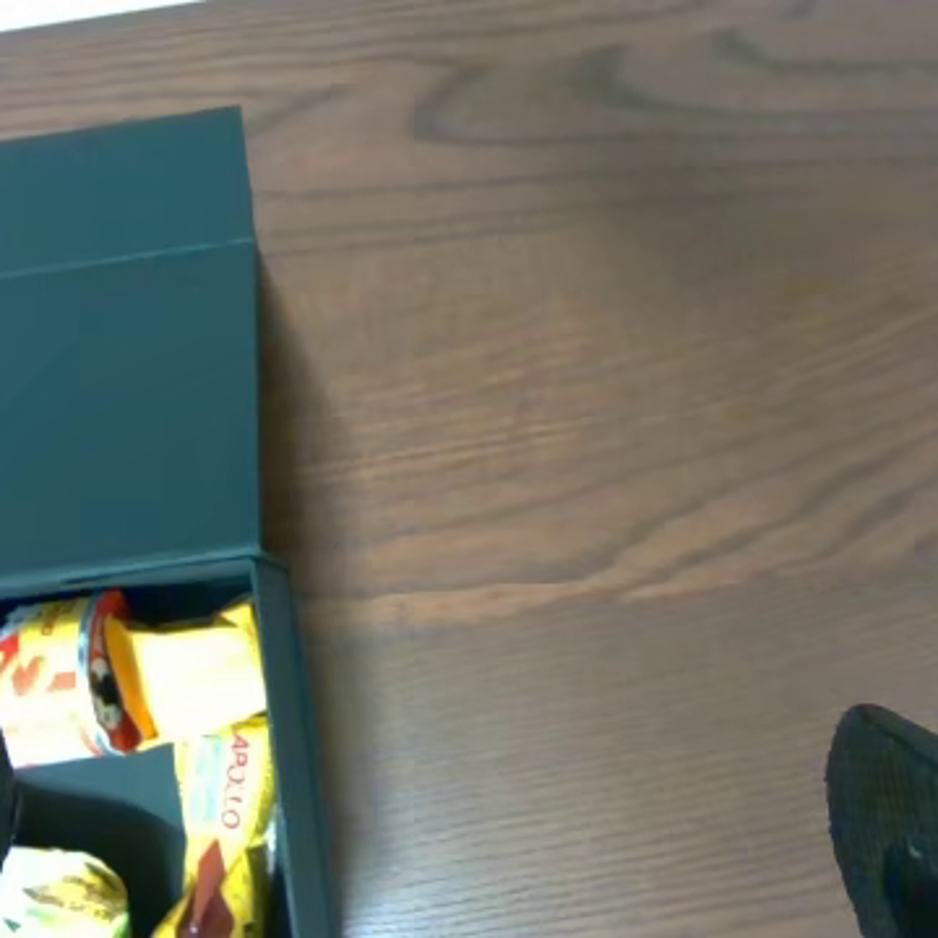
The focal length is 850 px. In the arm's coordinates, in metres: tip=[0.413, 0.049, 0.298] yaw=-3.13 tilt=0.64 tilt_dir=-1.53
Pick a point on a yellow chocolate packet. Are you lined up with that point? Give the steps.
Yellow chocolate packet: pixel (225, 759)
Where the gripper would land if lowered vertically: (422, 675)
Error right in the image: about -0.085 m
Error up in the image: about -0.036 m
Image right, in the arm's axes = (cos(yaw), sin(yaw)) = (cos(-3.13), sin(-3.13)) = (-1.000, -0.012)
Image up, in the arm's axes = (-sin(yaw), cos(yaw)) = (0.012, -1.000)
Move = error right * image right + error up * image up = -0.085 * (-1.000, -0.012) + (-0.036) * (0.012, -1.000) = (0.085, 0.037) m
Target = tip + move = (0.413, 0.049) + (0.085, 0.037) = (0.498, 0.086) m
Distance to move = sqrt(0.085^2 + 0.037^2) = 0.093 m
Lined up (within 0.02 m)? 0.093 >= 0.02, so no
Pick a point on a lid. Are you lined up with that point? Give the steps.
Lid: pixel (35, 457)
Where the gripper would land if lowered vertically: (422, 675)
Error right in the image: about -0.164 m
Error up in the image: about 0.091 m
Image right, in the arm's axes = (cos(yaw), sin(yaw)) = (cos(-3.13), sin(-3.13)) = (-1.000, -0.012)
Image up, in the arm's axes = (-sin(yaw), cos(yaw)) = (0.012, -1.000)
Move = error right * image right + error up * image up = -0.164 * (-1.000, -0.012) + 0.091 * (0.012, -1.000) = (0.165, -0.089) m
Target = tip + move = (0.413, 0.049) + (0.165, -0.089) = (0.578, -0.040) m
Distance to move = sqrt(0.165^2 + (-0.089)^2) = 0.187 m
Lined up (within 0.02 m)? 0.187 >= 0.02, so no
